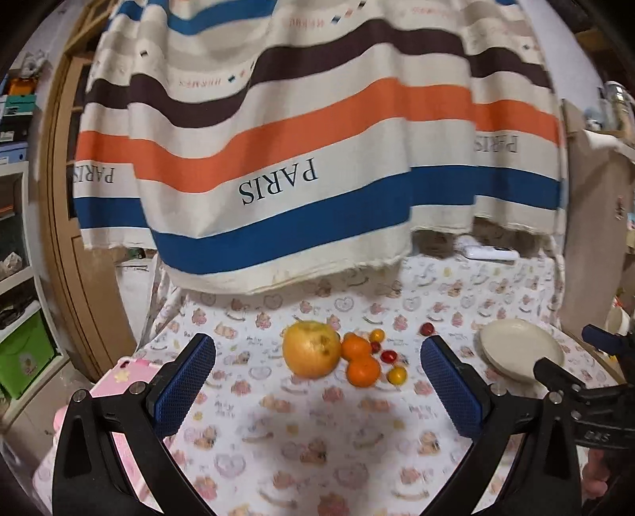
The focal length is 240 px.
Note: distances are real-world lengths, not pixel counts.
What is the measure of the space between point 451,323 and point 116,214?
0.75 meters

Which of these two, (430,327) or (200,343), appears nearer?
(200,343)

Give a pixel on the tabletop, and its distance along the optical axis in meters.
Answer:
[318, 449], 0.216 meters

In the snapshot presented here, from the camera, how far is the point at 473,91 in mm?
322

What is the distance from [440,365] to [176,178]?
1.352 feet

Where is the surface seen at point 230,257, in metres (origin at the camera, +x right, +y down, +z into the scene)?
(-0.132, -0.011, 0.361)

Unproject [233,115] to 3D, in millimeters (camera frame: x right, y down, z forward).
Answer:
(-135, -244, 328)

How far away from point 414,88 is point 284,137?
8.95 inches

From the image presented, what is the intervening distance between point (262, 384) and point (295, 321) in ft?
0.49

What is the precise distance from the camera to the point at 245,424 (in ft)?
0.81

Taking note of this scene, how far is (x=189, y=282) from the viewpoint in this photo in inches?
13.68

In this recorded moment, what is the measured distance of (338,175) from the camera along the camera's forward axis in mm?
330

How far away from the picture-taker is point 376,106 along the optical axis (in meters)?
0.27

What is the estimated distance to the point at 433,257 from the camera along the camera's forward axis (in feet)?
1.36

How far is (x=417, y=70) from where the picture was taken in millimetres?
277

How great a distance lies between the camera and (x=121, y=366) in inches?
11.93

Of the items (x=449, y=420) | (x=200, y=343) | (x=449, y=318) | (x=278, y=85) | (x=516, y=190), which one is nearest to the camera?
(x=200, y=343)

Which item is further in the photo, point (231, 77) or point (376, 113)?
point (231, 77)
